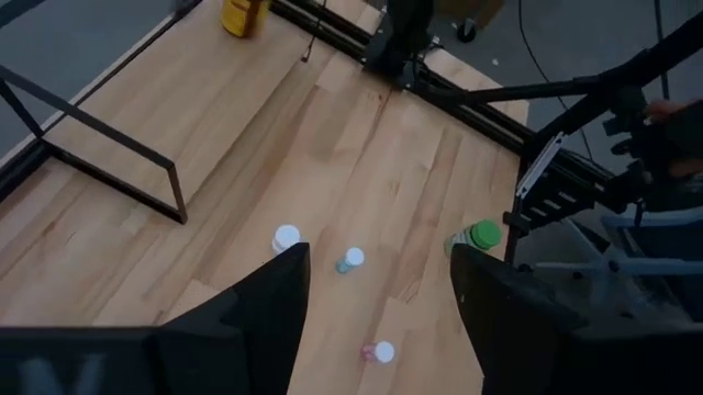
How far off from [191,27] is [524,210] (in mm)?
851

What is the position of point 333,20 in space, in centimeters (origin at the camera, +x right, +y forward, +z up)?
(-4.3, 75.6, 38.6)

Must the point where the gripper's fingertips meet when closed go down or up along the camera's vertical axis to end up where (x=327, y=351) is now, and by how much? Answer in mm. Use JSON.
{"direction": "down", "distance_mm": 195}

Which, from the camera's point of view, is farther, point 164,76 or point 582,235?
point 582,235

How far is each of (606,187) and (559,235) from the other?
1.25m

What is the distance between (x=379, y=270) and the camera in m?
0.58

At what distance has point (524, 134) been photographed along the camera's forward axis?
81.2 cm

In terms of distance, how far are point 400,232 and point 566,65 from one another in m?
2.78

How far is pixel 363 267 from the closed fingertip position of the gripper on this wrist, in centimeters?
47.3

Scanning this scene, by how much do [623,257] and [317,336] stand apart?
55.19 inches

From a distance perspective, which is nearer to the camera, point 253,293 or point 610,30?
point 253,293

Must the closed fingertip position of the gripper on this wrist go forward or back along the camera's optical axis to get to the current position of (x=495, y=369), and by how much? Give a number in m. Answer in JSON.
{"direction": "back", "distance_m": 0.028}

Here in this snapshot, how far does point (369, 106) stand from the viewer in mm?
716

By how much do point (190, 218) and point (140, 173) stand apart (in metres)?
0.09

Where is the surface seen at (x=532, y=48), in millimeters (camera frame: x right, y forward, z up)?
(1326, 2620, 1132)

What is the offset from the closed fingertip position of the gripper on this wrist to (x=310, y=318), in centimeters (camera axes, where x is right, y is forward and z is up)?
(-7.3, 40.5, -15.2)

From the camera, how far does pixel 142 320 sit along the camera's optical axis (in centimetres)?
44.5

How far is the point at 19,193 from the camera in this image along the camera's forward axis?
0.46 metres

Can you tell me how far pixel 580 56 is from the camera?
2.79 metres

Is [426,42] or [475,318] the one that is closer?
[475,318]

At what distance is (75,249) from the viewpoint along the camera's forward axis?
17.76 inches

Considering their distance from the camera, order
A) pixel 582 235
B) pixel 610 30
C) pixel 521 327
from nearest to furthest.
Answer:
pixel 521 327, pixel 582 235, pixel 610 30

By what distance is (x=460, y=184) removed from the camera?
2.344 ft

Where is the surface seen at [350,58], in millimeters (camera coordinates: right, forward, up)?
(-6, 753, 302)

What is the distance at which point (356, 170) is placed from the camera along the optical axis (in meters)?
0.65

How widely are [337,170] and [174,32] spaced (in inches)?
13.85

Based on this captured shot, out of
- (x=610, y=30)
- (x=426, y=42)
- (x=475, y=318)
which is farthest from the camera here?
(x=610, y=30)
